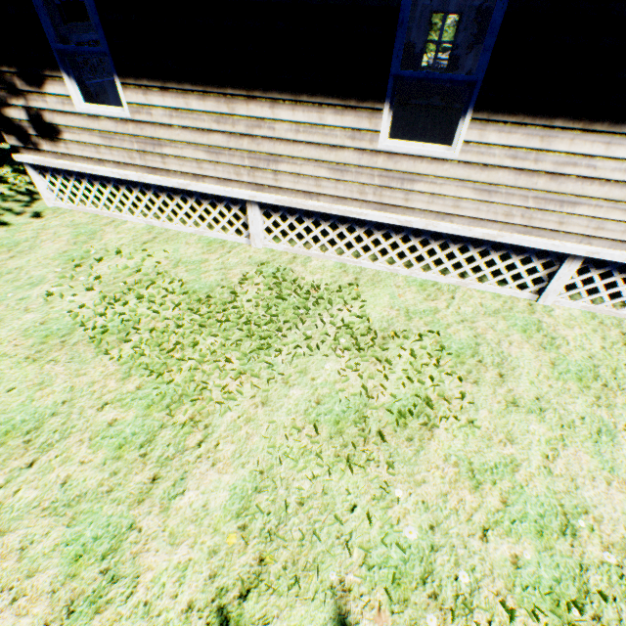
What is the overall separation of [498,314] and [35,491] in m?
5.97

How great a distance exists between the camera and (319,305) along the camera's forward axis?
15.9 ft

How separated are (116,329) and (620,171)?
21.8ft

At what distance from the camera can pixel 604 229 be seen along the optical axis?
162 inches

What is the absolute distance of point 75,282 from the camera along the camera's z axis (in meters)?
5.05

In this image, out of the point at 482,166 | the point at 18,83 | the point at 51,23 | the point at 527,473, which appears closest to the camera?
the point at 527,473

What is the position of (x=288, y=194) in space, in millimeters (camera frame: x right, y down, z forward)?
(-405, -1931, 5086)

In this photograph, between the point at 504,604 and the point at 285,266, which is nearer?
the point at 504,604

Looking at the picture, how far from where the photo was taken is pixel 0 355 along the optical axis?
395cm

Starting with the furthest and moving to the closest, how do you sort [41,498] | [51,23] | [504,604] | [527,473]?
[51,23] → [527,473] → [41,498] → [504,604]

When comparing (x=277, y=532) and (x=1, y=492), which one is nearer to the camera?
(x=277, y=532)

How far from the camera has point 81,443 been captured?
10.4ft

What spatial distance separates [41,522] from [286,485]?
2.10 m

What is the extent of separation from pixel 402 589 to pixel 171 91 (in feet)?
21.1

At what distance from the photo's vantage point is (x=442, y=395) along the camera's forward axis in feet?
12.2

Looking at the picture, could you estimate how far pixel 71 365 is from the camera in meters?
3.88

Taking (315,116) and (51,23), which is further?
(51,23)

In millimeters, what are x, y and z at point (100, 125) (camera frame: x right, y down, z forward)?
(-3579, -3151, 5266)

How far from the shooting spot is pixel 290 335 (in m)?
4.36

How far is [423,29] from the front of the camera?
416 inches

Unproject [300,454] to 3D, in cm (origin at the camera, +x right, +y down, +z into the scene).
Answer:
(-12, 144, 318)

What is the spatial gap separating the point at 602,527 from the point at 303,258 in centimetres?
500

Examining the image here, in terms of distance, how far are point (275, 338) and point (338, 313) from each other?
1.08m
